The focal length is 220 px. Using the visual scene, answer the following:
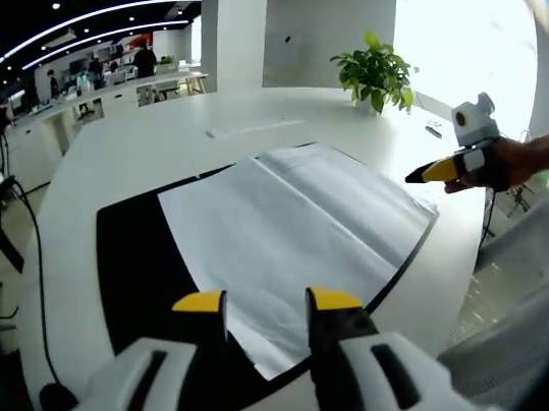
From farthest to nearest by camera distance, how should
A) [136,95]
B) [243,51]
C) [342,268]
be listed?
[243,51] → [136,95] → [342,268]

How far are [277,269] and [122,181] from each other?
31.9 centimetres

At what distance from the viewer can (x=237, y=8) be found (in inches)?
71.70

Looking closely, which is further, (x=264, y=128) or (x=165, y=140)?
(x=264, y=128)

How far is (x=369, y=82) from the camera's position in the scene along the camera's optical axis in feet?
2.333

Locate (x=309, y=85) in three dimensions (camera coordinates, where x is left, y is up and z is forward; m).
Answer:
(-0.533, 1.765, 2.804)

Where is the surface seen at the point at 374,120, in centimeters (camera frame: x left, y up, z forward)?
(-39.8, 32.8, 73.4)

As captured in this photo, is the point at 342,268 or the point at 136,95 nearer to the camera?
the point at 342,268

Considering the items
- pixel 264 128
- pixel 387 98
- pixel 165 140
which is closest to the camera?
pixel 165 140

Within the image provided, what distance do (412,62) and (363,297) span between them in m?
2.635

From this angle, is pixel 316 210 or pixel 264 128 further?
pixel 264 128

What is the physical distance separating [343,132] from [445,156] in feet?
1.288

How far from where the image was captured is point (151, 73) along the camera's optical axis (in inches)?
123.16

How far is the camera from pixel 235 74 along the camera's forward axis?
2.458m

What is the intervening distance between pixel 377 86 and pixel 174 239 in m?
0.881

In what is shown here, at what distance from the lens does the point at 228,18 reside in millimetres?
1868

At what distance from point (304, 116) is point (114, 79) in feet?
12.787

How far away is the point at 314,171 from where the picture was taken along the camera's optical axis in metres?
0.358

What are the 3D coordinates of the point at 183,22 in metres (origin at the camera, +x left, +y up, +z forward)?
(2.831, 5.772, 4.479)

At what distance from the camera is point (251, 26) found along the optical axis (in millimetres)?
2096

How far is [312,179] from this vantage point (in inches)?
13.22

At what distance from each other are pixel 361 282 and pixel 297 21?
11.785ft

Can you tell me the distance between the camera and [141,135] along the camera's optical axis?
0.490 meters
